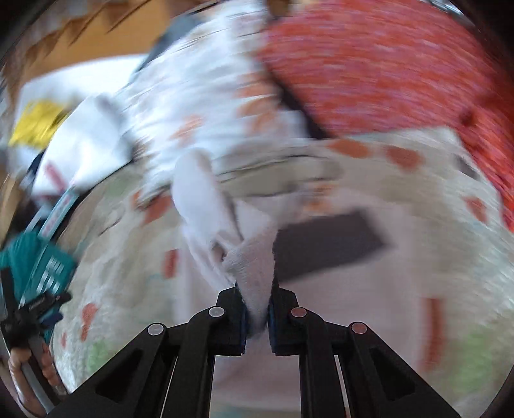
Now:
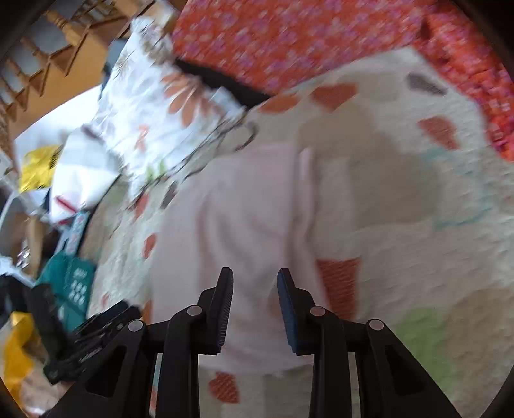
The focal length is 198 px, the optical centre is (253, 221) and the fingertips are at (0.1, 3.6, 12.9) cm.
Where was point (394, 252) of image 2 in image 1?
[457, 293]
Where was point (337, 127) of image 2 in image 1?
[413, 189]
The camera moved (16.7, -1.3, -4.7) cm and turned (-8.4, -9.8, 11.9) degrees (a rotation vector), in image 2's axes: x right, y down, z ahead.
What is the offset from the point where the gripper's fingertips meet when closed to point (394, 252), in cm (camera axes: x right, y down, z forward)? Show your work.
Match in image 1: (457, 293)
Lens distortion: too large to triangulate
Depth ≈ 14.0 cm
Right of the camera ≈ 12.3 cm
Down from the camera ≈ 2.7 cm
From the fingertips = (right, down, depth) - fingertips = (12.3, 2.7, 14.0) - (0.1, 3.6, 12.9) = (12.2, -0.9, 1.1) cm
Would closing now pinch that exact spot? no
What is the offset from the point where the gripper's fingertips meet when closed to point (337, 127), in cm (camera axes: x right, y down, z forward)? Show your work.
Match in image 1: (413, 189)
Lens distortion: too large to triangulate
Depth ≈ 23.1 cm
Right of the camera ≈ 11.4 cm
Down from the camera ≈ -12.8 cm
From the fingertips = (right, down, depth) - fingertips = (11.4, -12.8, 23.1) - (0.1, 3.6, 12.9) = (11.3, -16.4, 10.2) cm
Would closing now pinch that exact spot? no
